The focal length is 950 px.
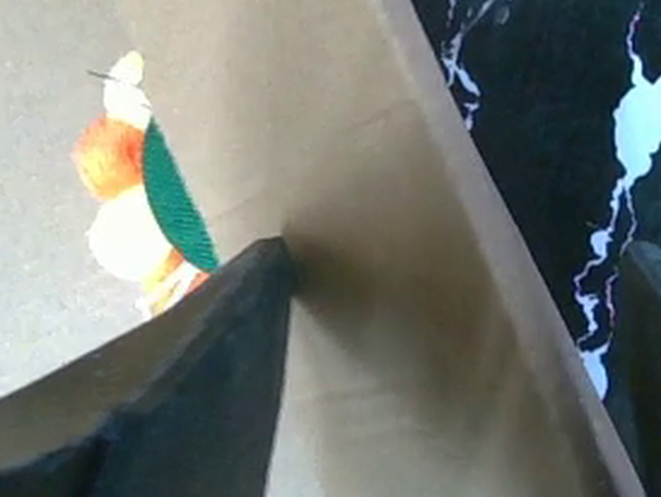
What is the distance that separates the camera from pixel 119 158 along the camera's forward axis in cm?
18.0

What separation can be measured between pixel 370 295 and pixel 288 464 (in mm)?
69

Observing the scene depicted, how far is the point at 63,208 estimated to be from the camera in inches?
7.89

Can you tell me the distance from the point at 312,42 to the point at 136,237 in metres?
0.066

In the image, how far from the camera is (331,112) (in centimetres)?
13.4

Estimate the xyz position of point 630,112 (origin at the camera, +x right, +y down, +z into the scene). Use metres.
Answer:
(0.057, -0.026, 0.173)

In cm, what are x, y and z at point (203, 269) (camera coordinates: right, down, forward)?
(-2.3, 0.3, 18.1)

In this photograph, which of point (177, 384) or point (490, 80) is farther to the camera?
point (490, 80)

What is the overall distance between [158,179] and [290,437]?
58mm

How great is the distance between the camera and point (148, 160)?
178mm

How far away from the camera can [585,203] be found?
17.7cm

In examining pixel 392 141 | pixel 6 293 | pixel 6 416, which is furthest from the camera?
pixel 6 293

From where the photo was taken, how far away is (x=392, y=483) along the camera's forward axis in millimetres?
150

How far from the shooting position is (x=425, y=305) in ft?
0.431

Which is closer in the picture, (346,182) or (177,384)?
(177,384)

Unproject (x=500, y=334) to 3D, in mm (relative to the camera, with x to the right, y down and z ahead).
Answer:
(22, 11, 122)

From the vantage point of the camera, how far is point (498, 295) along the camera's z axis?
12.0 centimetres

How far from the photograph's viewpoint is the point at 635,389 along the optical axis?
0.134m

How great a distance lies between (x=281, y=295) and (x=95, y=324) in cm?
7.1

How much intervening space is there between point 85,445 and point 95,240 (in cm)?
11.2

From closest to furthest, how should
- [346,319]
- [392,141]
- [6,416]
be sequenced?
[6,416] < [392,141] < [346,319]

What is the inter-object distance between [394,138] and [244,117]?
0.034 meters

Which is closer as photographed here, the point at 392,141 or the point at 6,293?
the point at 392,141
